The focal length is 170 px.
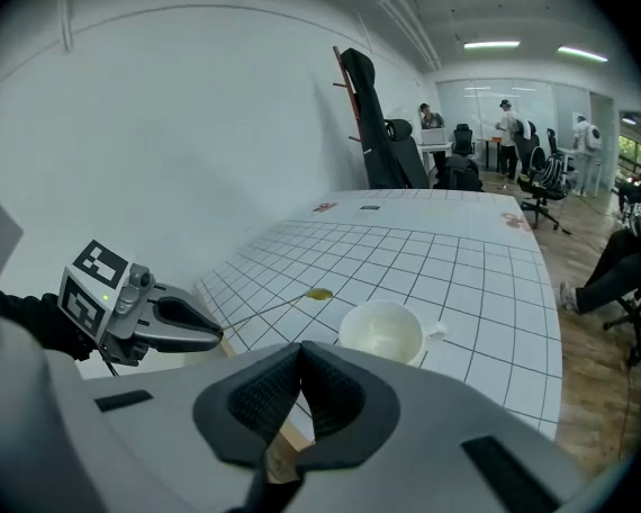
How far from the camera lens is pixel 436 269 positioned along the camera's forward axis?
349 mm

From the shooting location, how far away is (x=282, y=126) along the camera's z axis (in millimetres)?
804

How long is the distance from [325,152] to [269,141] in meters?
0.43

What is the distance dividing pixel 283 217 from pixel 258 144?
0.42m

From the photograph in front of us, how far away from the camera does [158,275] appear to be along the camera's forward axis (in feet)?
1.73

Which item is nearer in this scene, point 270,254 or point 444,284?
point 444,284

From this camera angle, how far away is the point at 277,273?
19.90 inches

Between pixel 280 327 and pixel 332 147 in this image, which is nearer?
pixel 280 327

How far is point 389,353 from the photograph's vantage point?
0.23 meters

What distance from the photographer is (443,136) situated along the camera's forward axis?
7.210 feet

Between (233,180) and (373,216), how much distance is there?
64.7 centimetres

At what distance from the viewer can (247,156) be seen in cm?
71.6

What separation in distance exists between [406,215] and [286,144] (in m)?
0.74

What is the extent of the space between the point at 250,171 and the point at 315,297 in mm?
709

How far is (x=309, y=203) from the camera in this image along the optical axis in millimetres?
1053

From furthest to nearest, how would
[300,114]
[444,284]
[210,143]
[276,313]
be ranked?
[300,114], [210,143], [276,313], [444,284]

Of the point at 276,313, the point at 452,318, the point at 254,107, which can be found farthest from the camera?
the point at 254,107

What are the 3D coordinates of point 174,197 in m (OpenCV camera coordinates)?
(-0.586, -0.245, 0.530)

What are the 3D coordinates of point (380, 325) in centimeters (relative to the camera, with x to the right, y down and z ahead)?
(9.2, 10.3, 24.1)

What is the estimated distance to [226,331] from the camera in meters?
0.36

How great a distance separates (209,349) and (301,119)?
3.912ft

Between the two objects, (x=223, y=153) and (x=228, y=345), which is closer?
(x=228, y=345)

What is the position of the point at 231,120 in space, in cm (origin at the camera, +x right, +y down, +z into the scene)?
(-40.5, -64.2, 60.8)
